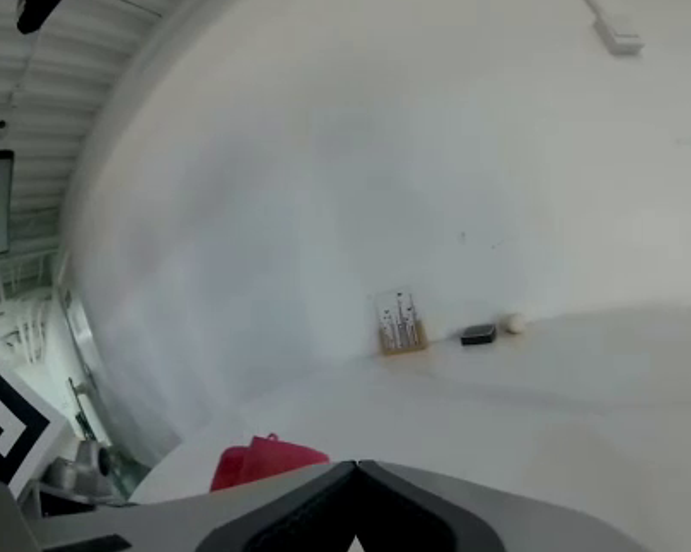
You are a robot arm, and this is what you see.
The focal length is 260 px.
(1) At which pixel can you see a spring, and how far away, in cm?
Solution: not found
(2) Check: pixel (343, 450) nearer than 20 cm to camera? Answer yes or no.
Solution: no
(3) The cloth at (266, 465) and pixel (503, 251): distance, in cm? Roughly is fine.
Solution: 54 cm
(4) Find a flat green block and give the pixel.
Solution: not in frame
